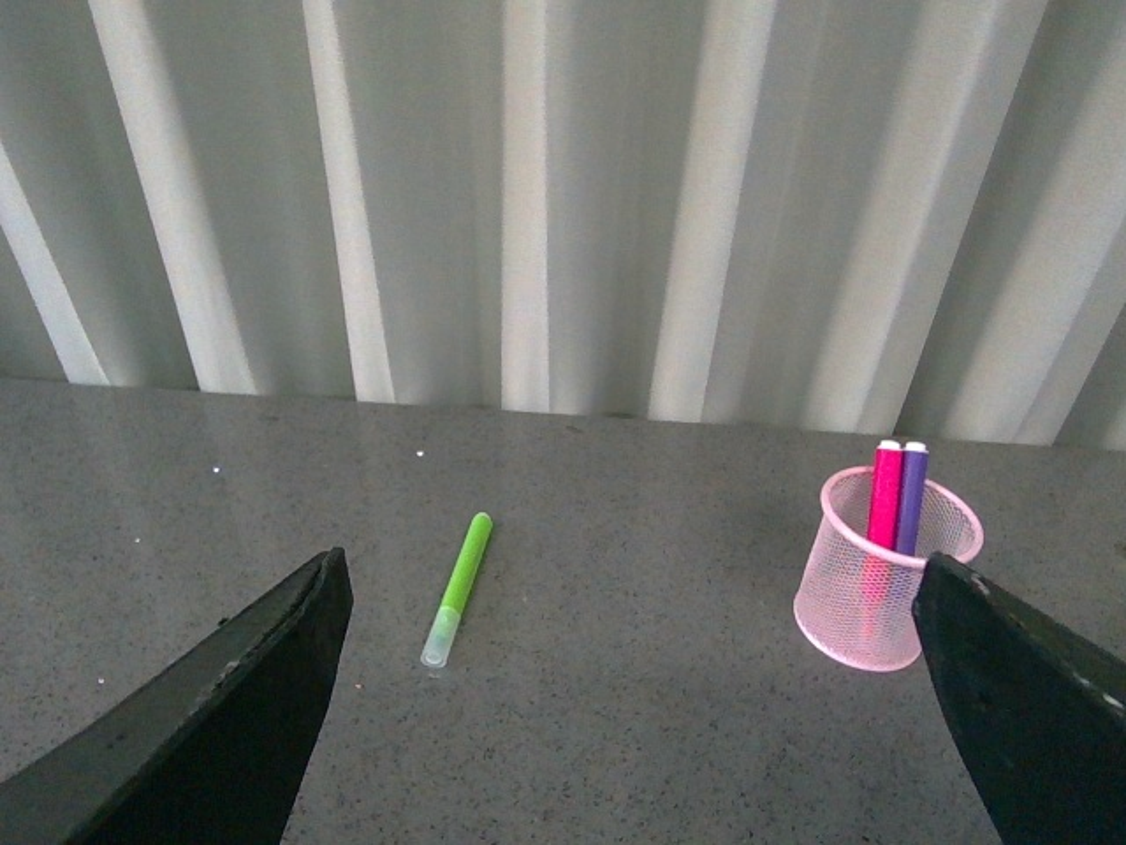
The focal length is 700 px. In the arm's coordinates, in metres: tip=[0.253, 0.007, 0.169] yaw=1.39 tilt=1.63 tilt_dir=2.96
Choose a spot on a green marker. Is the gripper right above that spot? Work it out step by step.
Green marker: pixel (444, 629)
Spot straight below the gripper: below the picture
Offset right in the picture ≈ -0.075 m
Offset up in the picture ≈ 0.259 m
Picture right, in the arm's axes = (cos(yaw), sin(yaw)) = (cos(1.39), sin(1.39)) = (0.180, 0.984)
Picture up, in the arm's axes = (-sin(yaw), cos(yaw)) = (-0.984, 0.180)
Move = offset right × picture right + offset up × picture up = -0.075 × (0.180, 0.984) + 0.259 × (-0.984, 0.180) = (-0.268, -0.027) m
Goal = tip + move = (0.253, 0.007) + (-0.268, -0.027) = (-0.015, -0.020) m
Length of the move = √((-0.268)² + (-0.027)²) = 0.269 m
Lined up (within 0.02 m)? 0.269 ≥ 0.02, so no
